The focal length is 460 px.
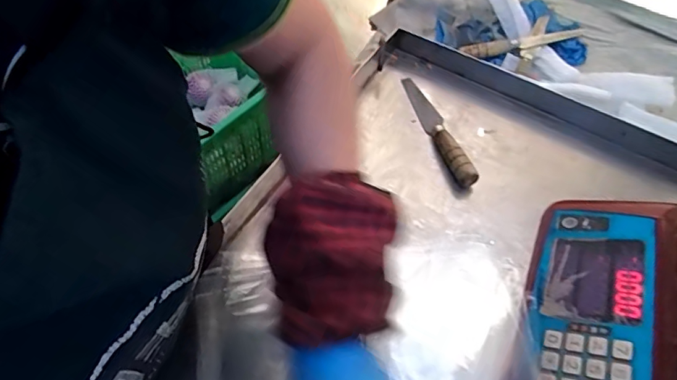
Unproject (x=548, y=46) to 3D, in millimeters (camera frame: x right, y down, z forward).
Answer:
(333, -228, 737)

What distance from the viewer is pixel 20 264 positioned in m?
0.14

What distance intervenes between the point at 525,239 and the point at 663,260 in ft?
0.44

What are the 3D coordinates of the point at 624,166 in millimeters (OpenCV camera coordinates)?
(387, -32, 626)

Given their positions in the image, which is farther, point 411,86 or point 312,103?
point 411,86

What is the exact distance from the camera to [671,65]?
2.313 ft

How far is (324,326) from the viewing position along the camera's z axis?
304 millimetres

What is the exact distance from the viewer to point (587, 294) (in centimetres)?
46.9

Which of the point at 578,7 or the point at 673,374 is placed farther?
the point at 578,7

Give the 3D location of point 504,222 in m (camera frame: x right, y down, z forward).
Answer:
(0.199, 0.039, 0.556)

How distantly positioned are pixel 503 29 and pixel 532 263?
450 mm

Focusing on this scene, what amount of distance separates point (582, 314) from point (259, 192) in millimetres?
380

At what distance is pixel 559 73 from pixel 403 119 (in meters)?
0.27

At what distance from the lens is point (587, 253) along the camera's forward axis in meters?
0.49

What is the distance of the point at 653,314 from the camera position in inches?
16.80

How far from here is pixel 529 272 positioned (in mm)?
525

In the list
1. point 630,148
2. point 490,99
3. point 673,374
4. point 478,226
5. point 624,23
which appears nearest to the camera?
point 673,374

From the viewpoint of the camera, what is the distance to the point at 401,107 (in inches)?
26.05

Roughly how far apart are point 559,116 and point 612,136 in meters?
0.07

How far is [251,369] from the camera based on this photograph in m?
0.47

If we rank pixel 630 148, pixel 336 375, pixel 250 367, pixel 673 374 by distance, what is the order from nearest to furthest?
1. pixel 336 375
2. pixel 673 374
3. pixel 250 367
4. pixel 630 148

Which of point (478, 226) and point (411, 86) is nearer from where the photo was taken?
point (478, 226)

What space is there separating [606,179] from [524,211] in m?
0.11
